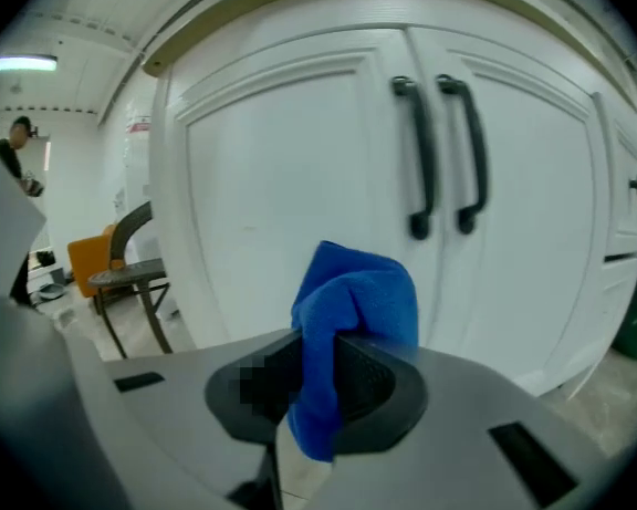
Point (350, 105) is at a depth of 0.097 metres.
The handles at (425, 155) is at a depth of 0.091 metres.
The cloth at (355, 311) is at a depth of 0.097 metres.
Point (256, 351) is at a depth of 0.071 metres.
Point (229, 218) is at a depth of 0.151 metres.
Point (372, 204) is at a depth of 0.116 metres.
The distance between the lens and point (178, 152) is 0.142 metres.
